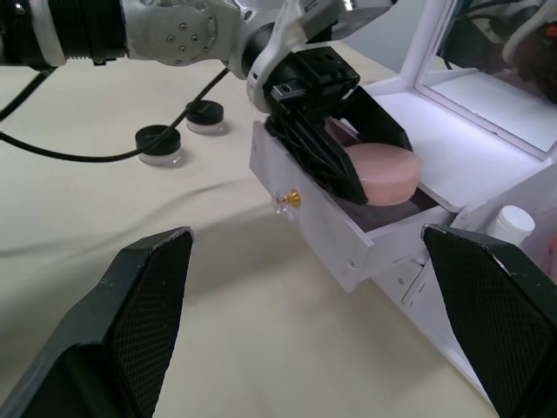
true distance the spot at pixel x=307, y=17 to the spot at pixel x=299, y=160	0.08 m
measured depth of the spot at pixel x=307, y=17	0.19 m
distance between the spot at pixel x=278, y=107 and the spot at pixel x=280, y=57	0.03 m
depth order the spot at pixel x=171, y=253 vs the spot at pixel x=154, y=200 - farther	The spot at pixel x=154, y=200
depth margin the spot at pixel x=438, y=99 over the spot at pixel x=299, y=160	0.12 m
the spot at pixel x=278, y=107 distance to camera	0.22 m
the spot at pixel x=280, y=57 distance to camera	0.22 m
